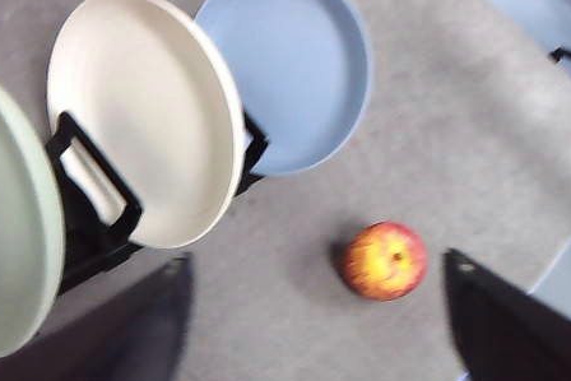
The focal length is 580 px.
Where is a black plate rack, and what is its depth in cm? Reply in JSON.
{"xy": [98, 247], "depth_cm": 47.1}
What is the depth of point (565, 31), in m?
2.710
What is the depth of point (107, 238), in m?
0.472
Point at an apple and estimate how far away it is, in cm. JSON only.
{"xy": [384, 260], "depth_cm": 52.2}
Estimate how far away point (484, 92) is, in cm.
82.6
